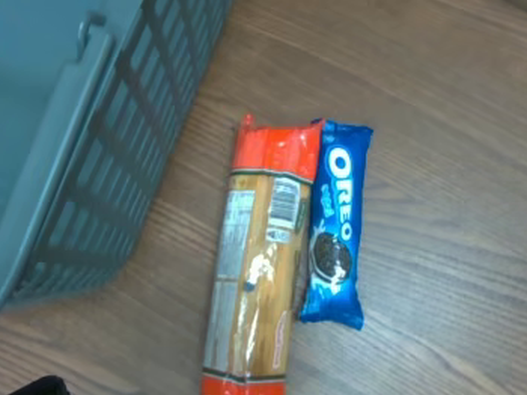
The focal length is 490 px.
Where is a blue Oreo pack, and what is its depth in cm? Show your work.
Position in the image: (338, 187)
Opposite edges: (331, 320), (350, 125)
Apparent span = √((350 − 331)² + (320 − 125)²) = 196 px
Actual span ≈ 18.5 cm
Distance = focal length × actual span / apparent span = 490 × 18.5 / 196 = 46.2 cm
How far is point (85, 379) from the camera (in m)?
0.445
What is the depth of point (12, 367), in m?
0.442
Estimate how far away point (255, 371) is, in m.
0.410
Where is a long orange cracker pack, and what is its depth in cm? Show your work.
Position in the image: (277, 151)
Opposite edges: (215, 277), (294, 285)
Apparent span = √((294 − 215)² + (285 − 277)²) = 79 px
Actual span ≈ 7.1 cm
Distance = focal length × actual span / apparent span = 490 × 7.1 / 79 = 44.0 cm
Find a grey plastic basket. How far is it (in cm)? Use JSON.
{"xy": [23, 65], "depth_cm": 47.2}
